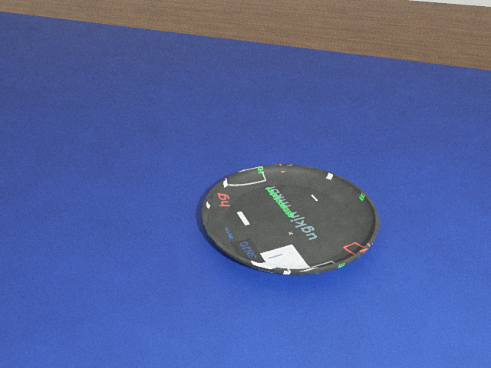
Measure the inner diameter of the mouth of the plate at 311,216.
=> 0.174 m.
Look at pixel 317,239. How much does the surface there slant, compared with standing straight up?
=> 90 deg.
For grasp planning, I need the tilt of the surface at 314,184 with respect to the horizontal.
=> 20 deg.
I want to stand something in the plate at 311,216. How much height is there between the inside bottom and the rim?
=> 0.015 m.
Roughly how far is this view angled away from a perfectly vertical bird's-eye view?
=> 56 deg.
